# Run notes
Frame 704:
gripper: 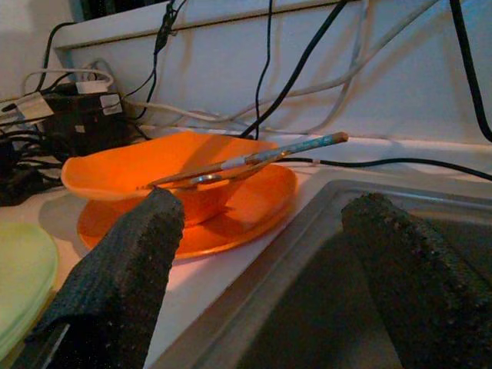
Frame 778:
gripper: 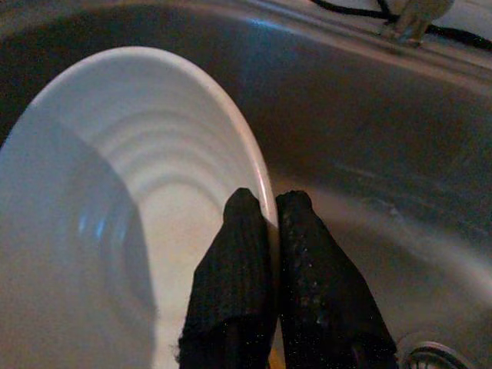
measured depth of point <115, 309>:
15.1cm
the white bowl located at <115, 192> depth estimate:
15.9cm
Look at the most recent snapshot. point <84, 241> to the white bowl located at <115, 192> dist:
3.1cm
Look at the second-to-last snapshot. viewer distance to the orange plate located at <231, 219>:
29.1cm
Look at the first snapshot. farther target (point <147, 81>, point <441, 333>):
Point <147, 81>
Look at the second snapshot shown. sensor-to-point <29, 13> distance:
16.1cm
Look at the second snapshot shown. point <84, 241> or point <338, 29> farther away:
Point <338, 29>
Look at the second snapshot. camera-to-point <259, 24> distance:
24.9cm
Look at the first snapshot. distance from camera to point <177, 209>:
9.5cm
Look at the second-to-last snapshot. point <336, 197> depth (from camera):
32.1cm
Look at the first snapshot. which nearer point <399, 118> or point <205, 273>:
Point <205, 273>
